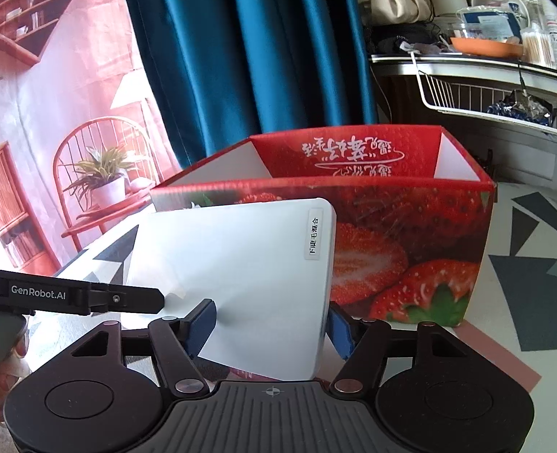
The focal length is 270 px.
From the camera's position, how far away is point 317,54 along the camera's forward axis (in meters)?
0.45

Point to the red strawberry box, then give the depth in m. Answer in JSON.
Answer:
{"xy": [409, 251], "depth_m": 0.171}

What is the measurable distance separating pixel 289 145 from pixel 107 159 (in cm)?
76.5

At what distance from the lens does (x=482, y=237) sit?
14.2 centimetres

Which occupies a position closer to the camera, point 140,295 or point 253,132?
point 140,295

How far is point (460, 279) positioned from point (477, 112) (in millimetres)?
347

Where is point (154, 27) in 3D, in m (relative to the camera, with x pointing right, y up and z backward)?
(-0.262, 0.441, -0.425)

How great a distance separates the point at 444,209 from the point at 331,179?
76mm

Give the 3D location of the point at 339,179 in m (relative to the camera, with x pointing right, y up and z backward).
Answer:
(0.039, 0.031, -0.171)

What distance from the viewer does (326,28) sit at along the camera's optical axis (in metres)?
0.41

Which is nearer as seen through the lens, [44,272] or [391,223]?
[391,223]

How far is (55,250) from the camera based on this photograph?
76.3cm

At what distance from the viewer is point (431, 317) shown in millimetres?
188

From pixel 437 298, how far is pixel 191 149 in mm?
640

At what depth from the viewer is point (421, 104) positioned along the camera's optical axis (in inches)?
29.39

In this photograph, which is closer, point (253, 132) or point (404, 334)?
point (404, 334)

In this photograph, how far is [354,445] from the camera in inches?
1.44

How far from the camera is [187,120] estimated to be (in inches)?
23.56
